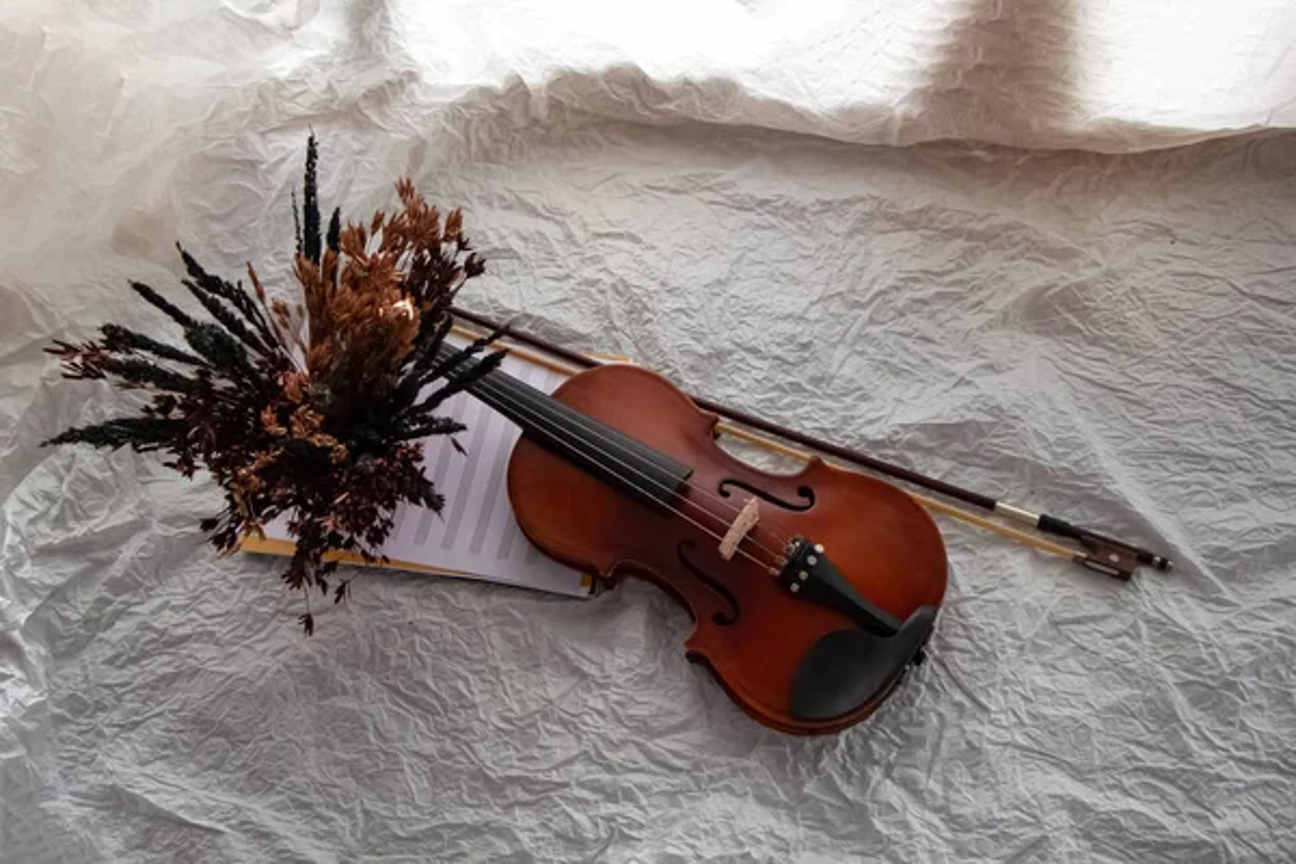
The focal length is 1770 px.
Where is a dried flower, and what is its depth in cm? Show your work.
Location: (305, 383)
Edges: (176, 469), (478, 258)
Size in the image = sqrt((478 - 176)^2 + (469 - 258)^2) = 368 px
Actual size ≈ 26.4 cm
Depth = focal length * actual size / size in the image = 1770 * 26.4 / 368 = 127.0 cm
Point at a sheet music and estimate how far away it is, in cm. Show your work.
Location: (474, 502)
Edges: (461, 342), (474, 575)
Size in the image = sqrt((474 - 461)^2 + (575 - 342)^2) = 233 px
Actual size ≈ 19.0 cm
Depth = focal length * actual size / size in the image = 1770 * 19.0 / 233 = 144.3 cm
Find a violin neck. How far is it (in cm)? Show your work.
Location: (579, 437)
Edges: (441, 353), (679, 491)
Size in the image = sqrt((679 - 441)^2 + (491 - 353)^2) = 275 px
Actual size ≈ 21.2 cm
Depth = focal length * actual size / size in the image = 1770 * 21.2 / 275 = 136.5 cm
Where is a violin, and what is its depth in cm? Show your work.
Location: (729, 541)
Edges: (443, 351), (919, 662)
Size in the image = sqrt((919 - 443)^2 + (662 - 351)^2) = 569 px
Actual size ≈ 43.2 cm
Depth = focal length * actual size / size in the image = 1770 * 43.2 / 569 = 134.4 cm
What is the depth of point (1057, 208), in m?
1.509
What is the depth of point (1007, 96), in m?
1.493
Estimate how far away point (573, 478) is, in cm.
137.5
